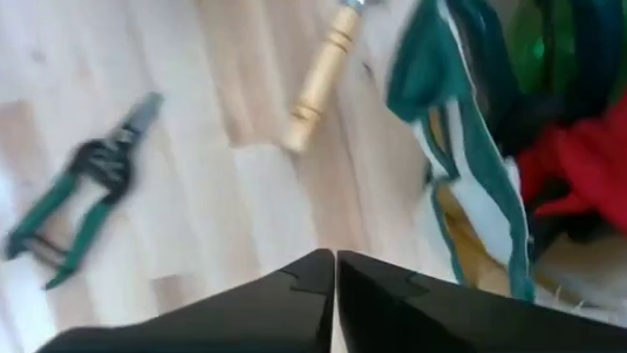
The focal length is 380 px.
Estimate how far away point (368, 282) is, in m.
0.07
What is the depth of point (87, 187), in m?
0.28
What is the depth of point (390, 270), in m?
0.08
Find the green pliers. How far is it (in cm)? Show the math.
Pixel: (102, 160)
Endpoints: (68, 165), (116, 204)
Size in the image = √((116 - 68)² + (204 - 165)²) = 62 px
True size ≈ 4.5 cm
Depth = focal length · true size / size in the image = 380 · 4.5 / 62 = 27.6 cm
